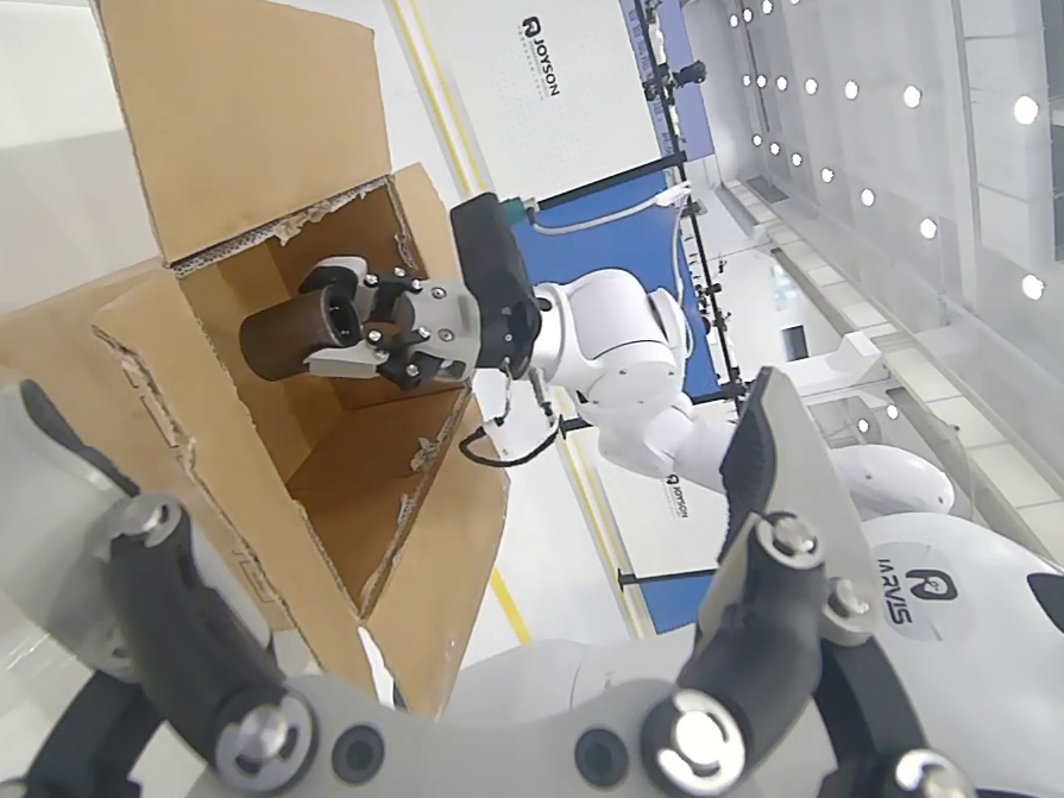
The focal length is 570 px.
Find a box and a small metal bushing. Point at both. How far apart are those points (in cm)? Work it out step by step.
Box: at (334, 498), depth: about 47.1 cm
Small metal bushing: at (276, 337), depth: about 38.8 cm
Difference across the image: about 13.3 cm
Depth difference = 47.1 - 38.8 = 8.3 cm
Distance = sqrt(difference across the image^2 + depth difference^2) = sqrt(13.3^2 + 8.3^2) = 15.7 cm
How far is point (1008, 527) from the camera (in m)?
4.617
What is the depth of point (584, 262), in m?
3.361
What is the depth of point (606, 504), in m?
3.920
